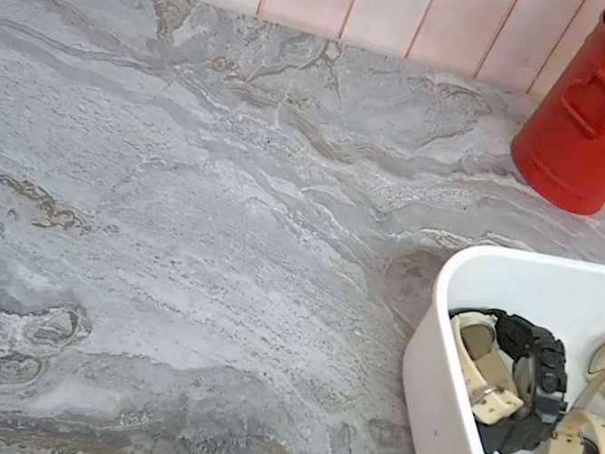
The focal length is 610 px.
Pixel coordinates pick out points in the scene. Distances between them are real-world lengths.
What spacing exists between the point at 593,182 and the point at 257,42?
0.272 m

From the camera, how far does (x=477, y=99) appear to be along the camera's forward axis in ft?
1.764

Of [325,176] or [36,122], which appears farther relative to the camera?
[325,176]

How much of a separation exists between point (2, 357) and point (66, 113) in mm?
153

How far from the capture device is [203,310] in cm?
31.1

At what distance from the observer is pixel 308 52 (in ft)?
1.617

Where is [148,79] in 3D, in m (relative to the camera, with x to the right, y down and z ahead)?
(-0.099, -0.088, 0.408)

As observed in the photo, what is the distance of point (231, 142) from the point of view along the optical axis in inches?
15.60

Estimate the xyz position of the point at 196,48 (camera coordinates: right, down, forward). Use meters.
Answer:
(-0.074, -0.116, 0.445)

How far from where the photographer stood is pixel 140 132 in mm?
376

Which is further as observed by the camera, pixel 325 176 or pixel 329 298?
pixel 325 176

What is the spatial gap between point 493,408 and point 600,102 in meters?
0.245

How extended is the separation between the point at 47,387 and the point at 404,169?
0.899 feet

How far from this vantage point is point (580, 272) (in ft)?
1.079

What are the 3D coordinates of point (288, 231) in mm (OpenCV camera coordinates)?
(-8, 4, 364)

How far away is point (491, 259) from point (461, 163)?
169mm

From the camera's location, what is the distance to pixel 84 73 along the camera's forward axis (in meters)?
0.391

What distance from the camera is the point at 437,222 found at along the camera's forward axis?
16.26 inches

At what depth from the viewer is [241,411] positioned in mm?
282

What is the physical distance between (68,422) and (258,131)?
21.8cm
